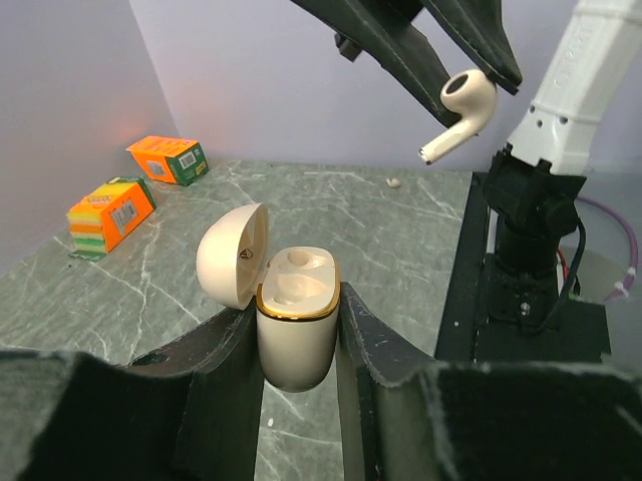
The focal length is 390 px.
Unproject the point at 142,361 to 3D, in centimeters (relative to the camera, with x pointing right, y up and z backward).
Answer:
(-3.4, -2.3, -7.4)

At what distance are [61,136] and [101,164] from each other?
0.312 ft

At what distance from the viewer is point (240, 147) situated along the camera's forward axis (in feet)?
2.976

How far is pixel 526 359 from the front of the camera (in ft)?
1.265

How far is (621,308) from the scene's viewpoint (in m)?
0.416

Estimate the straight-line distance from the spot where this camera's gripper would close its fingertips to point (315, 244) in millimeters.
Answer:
441

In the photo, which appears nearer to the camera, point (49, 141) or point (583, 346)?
point (583, 346)

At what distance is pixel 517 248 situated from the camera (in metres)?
0.443

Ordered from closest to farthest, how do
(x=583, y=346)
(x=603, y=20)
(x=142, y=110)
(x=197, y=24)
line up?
(x=603, y=20) < (x=583, y=346) < (x=197, y=24) < (x=142, y=110)

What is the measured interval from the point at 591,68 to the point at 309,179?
0.495 m

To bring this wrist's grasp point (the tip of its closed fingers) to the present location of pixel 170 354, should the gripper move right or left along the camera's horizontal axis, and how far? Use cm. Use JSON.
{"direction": "left", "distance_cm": 2.4}

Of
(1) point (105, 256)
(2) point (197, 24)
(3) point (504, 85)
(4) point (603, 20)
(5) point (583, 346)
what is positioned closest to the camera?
(3) point (504, 85)

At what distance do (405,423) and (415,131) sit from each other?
2.426 ft

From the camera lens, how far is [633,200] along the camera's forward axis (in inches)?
21.66

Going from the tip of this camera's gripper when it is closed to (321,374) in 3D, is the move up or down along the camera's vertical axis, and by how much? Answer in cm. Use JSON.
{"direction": "down", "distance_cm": 1.9}

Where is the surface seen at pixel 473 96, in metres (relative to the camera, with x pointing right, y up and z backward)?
(0.045, 0.043, -0.114)

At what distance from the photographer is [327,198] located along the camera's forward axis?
2.244ft

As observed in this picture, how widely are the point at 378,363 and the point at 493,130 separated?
0.701 m

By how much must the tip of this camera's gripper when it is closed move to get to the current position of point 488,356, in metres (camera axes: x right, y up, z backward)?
(0.177, -0.097, -0.247)

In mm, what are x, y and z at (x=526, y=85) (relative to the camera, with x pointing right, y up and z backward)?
(325, 248, -612)

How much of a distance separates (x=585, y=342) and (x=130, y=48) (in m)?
0.925

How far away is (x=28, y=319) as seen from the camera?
55.3cm

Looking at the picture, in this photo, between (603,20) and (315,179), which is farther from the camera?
(315,179)

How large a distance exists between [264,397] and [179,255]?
0.308 metres

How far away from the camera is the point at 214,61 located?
0.792 m

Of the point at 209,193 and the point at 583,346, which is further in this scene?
the point at 209,193

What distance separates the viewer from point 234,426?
3.41 inches
